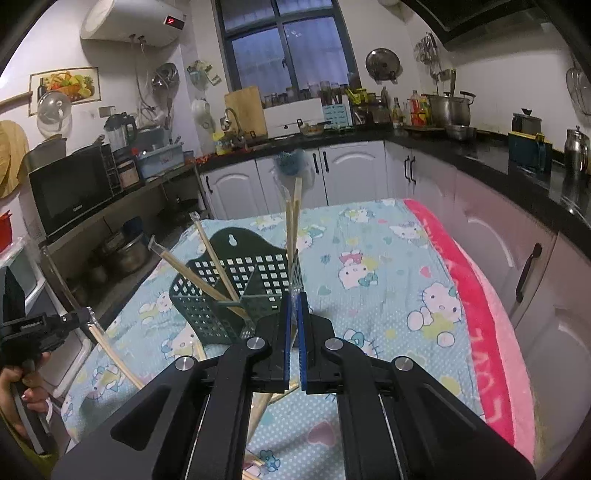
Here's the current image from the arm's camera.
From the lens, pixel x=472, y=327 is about 0.23 meters away.
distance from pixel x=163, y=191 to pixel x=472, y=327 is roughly 1.86 meters
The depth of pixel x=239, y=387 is 0.06 meters.
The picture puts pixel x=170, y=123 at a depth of 1.50 meters.
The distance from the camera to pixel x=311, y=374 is 0.07 meters.
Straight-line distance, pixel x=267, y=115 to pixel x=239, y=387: 2.01 meters.
